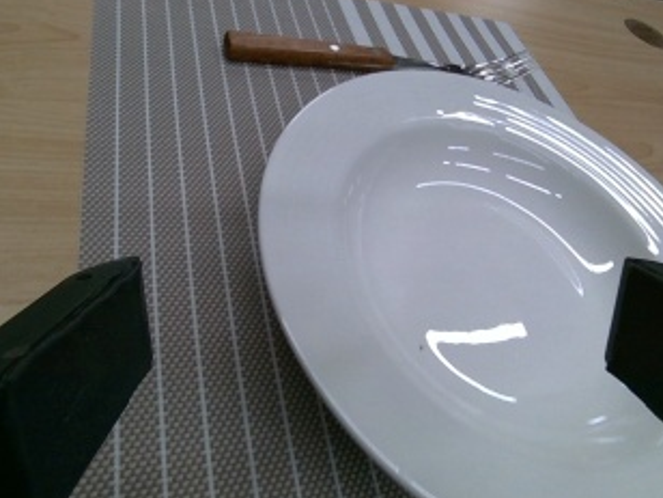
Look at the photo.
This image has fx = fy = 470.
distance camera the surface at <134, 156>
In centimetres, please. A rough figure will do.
20cm
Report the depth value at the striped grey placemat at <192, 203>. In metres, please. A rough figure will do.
0.19m
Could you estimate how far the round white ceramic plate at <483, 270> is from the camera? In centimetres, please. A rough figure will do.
21cm
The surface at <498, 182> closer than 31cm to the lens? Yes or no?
Yes
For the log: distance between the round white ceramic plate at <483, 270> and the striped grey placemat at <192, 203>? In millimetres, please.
128mm
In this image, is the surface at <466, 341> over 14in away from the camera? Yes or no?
No
